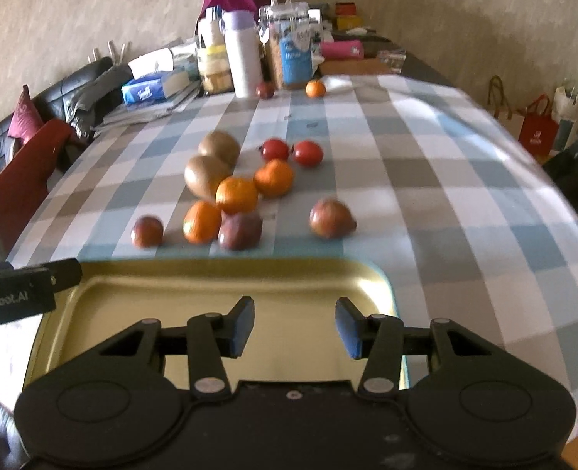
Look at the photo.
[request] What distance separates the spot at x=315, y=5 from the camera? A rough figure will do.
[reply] ~1200 mm
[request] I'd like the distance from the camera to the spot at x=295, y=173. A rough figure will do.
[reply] ~348 mm
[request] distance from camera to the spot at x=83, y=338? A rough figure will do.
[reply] ~213 mm
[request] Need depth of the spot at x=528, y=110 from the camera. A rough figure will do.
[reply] ~1369 mm
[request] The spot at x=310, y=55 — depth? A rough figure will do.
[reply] ~518 mm
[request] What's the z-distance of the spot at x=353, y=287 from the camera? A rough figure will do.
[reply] ~226 mm
